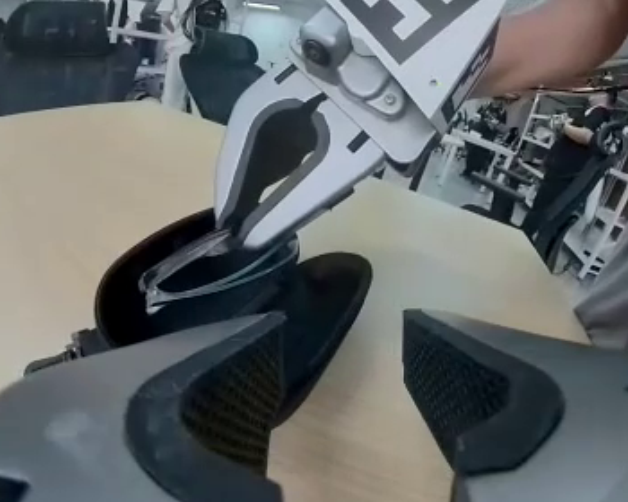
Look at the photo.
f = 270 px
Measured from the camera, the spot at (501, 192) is 0.918 m away.
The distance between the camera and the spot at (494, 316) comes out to 0.267 m.
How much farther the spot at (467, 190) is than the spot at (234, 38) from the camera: 2.521 m.
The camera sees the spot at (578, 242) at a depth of 2.174 m.
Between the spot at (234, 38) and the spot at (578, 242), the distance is 3.562 m.
